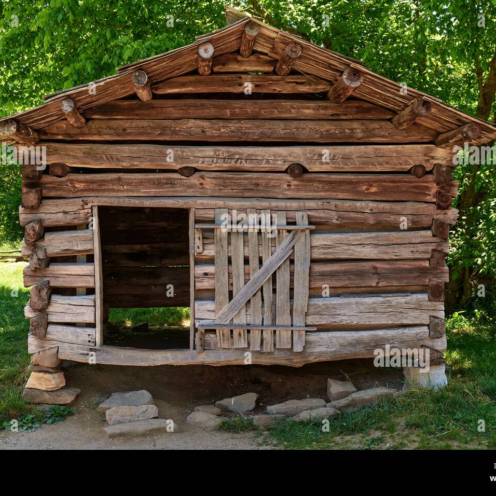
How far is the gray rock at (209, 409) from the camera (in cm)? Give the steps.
Endpoints: (194, 407), (221, 412)
True size ≈ 35.9 cm
Apparent size = √((221 − 194)² + (412 − 407)²) = 27 px
Focal length ≈ 560 px
Distance from the camera = focal length × true size / apparent size = 560 × 35.9 / 27 = 744.6 cm
